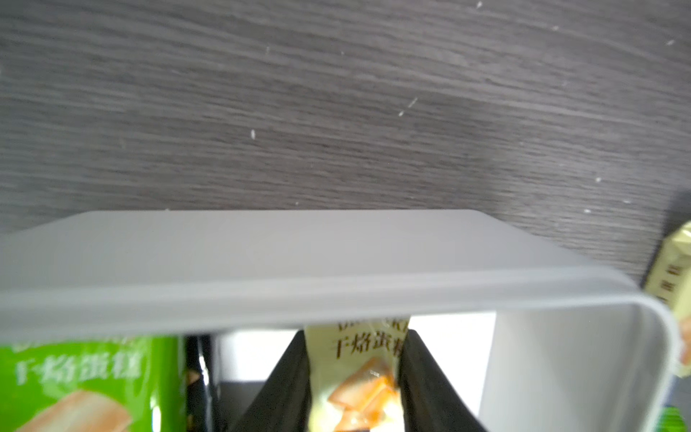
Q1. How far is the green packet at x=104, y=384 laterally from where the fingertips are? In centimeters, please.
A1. 6.4 centimeters left

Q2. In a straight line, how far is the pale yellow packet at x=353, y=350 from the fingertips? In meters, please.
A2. Roughly 0.025 meters

